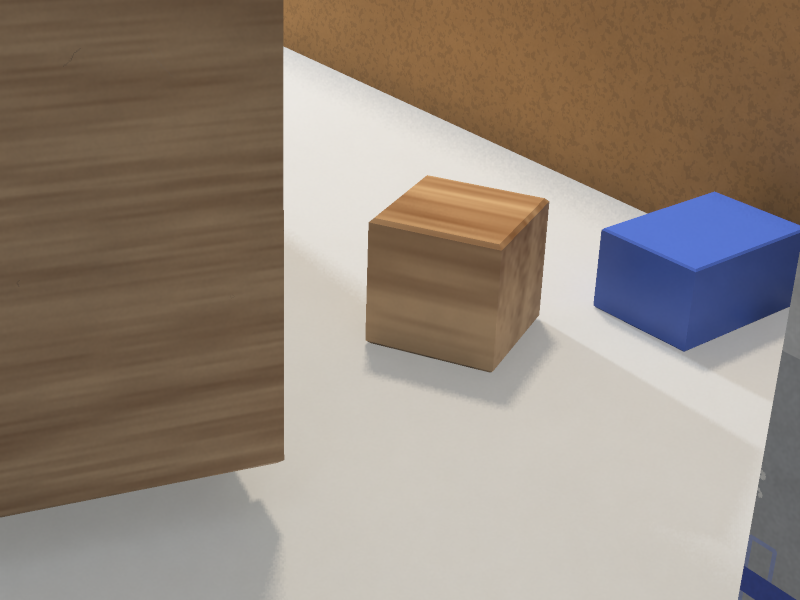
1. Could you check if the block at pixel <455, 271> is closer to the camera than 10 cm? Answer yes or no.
no
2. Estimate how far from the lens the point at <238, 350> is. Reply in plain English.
Around 23.8 cm.
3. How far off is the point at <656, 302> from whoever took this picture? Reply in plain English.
The camera is 32.1 cm from the point at <656, 302>.
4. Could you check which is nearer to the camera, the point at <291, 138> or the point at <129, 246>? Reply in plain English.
The point at <129, 246> is closest.
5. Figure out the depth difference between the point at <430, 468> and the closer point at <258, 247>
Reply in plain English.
The point at <430, 468> is 4.1 cm farther back.
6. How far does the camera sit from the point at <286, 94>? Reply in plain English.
I'd say 47.4 cm.
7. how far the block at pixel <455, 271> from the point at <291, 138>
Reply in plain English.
It's about 15.1 cm.
